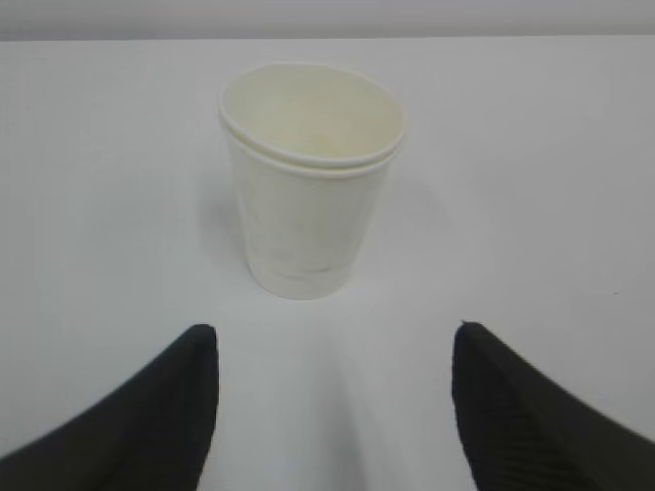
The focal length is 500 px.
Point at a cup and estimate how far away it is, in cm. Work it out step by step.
Pixel: (314, 132)
Edges: (302, 65), (344, 283)
Apparent size = sqrt((344 - 302)^2 + (283 - 65)^2) = 222 px
Real size: about 10.2 cm
Depth = focal length * real size / apparent size = 500 * 10.2 / 222 = 23.0 cm
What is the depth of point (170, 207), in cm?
27.8
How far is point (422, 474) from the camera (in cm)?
18.7
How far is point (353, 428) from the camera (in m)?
0.198
